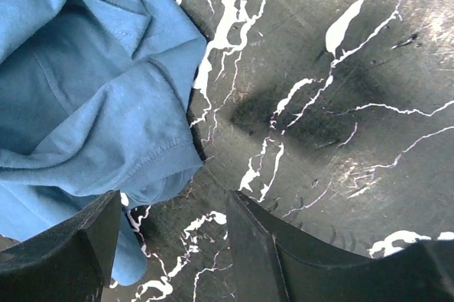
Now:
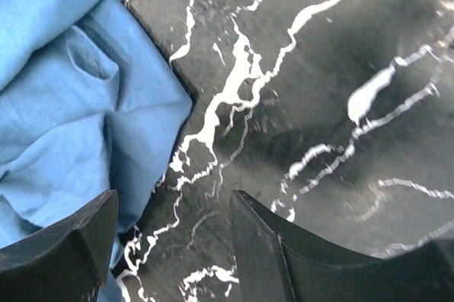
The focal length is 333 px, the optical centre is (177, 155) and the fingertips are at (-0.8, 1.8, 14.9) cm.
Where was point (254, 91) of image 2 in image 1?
[242, 35]
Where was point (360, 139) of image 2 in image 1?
[337, 68]
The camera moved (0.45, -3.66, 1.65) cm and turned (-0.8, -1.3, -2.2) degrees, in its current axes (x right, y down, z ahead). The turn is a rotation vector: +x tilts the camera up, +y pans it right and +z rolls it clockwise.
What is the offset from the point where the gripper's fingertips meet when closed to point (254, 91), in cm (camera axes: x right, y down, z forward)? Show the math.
In image 1: (242, 35)
Lens distortion: small
With the camera's turn undone = (242, 35) rotated by (0.8, 1.3, 2.2) degrees = (255, 32)
Shift in y = 32 - 91 = -59 px
Pixels from centre = 32 - 155 = -123 px
Depth = (focal length * move down - pixels from centre * move ahead) / shift = (333 * (-3.66) - (-123) * 1.65) / (-59) = (-1218.78 - (-202.95)) / (-59) = -1015.83 / (-59) = 17.2 cm
Right of the camera = (x - centre x) * depth / focal length = (254 - 177) * 17.2 / 333 = 4.0 cm
Down from the camera = (y - centre y) * depth / focal length = (91 - 155) * 17.2 / 333 = -3.3 cm
Offset = (right, down, depth) - fingertips = (4.0, -3.3, 17.2) - (-0.8, 1.8, 14.9) = (4.8, -5.1, 2.3) cm
Between the fingers? no
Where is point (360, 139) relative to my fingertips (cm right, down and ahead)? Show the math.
In image 1: (337, 68)
Lens distortion: small
With the camera's turn undone = (337, 68) rotated by (0.8, 1.3, 2.2) degrees = (350, 68)
Shift in y = 68 - 139 = -71 px
Pixels from centre = 68 - 155 = -87 px
Depth = (focal length * move down - pixels from centre * move ahead) / shift = (333 * (-3.66) - (-87) * 1.65) / (-71) = (-1218.78 - (-143.55)) / (-71) = -1075.23 / (-71) = 15.1 cm
Right of the camera = (x - centre x) * depth / focal length = (360 - 177) * 15.1 / 333 = 8.3 cm
Down from the camera = (y - centre y) * depth / focal length = (139 - 155) * 15.1 / 333 = -0.7 cm
Offset = (right, down, depth) - fingertips = (8.3, -0.7, 15.1) - (-0.8, 1.8, 14.9) = (9.1, -2.5, 0.2) cm
Between the fingers? no
